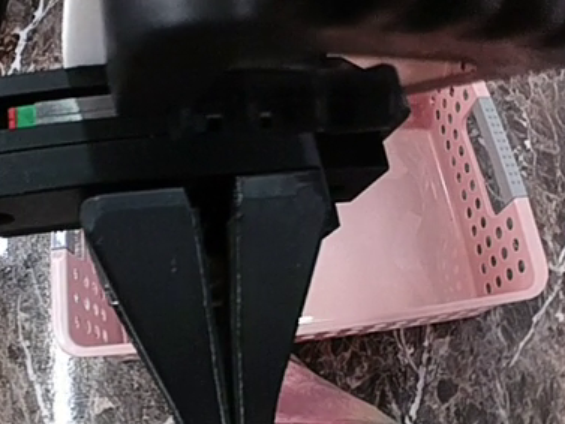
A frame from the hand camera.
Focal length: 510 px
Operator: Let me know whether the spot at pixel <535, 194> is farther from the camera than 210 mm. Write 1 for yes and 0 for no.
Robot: 1
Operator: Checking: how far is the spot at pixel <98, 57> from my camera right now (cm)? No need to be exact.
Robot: 9 cm.
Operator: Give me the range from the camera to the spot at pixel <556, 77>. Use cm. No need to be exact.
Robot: 46 cm.
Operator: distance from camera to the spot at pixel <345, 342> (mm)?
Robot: 348 mm.
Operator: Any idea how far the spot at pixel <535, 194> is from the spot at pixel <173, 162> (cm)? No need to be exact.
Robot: 39 cm.
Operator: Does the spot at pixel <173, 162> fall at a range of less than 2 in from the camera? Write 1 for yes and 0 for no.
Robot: 0
